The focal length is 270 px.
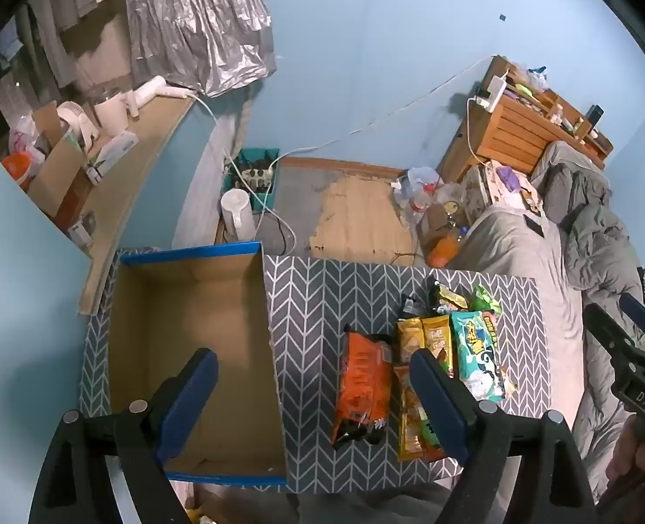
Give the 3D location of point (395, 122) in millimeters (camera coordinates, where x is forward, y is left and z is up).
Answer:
(1212, -377, 719)

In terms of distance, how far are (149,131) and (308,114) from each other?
0.842m

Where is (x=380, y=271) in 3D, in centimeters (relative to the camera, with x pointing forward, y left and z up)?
(46.7, -10.2, -1.6)

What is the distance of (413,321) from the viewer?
0.395m

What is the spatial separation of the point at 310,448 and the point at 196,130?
100.4cm

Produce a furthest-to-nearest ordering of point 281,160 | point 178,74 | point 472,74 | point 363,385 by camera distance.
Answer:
point 281,160
point 472,74
point 178,74
point 363,385

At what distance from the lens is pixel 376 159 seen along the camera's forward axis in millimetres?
1449

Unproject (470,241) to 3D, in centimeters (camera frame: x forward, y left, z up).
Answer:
(111.2, -69.1, 10.5)

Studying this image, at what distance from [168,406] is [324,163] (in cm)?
153.6

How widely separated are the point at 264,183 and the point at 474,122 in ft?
3.634

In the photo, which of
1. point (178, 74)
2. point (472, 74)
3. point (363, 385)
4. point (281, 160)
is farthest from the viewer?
point (281, 160)

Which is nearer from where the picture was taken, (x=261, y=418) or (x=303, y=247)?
(x=261, y=418)

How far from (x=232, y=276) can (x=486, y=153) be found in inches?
50.37

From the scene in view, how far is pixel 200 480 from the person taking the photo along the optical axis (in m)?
0.204

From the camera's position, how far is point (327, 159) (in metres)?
1.461

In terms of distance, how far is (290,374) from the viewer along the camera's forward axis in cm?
37.4

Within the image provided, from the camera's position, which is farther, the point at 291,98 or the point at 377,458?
the point at 291,98

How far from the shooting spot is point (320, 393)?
0.366m

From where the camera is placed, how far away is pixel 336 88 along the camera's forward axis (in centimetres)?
105.6

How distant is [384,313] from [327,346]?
112 mm

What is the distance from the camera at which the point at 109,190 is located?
449mm

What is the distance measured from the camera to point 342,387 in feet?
1.046

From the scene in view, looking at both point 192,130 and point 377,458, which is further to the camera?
point 192,130
